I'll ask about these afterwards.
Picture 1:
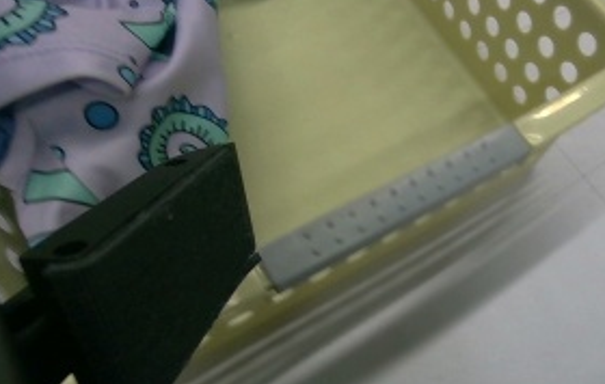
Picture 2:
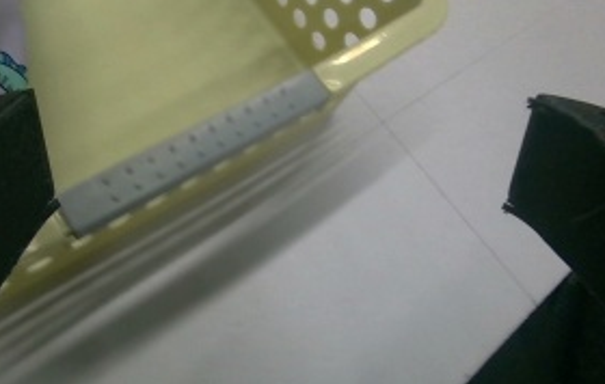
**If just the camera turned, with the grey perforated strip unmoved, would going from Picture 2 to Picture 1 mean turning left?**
yes

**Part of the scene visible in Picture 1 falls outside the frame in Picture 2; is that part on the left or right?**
left

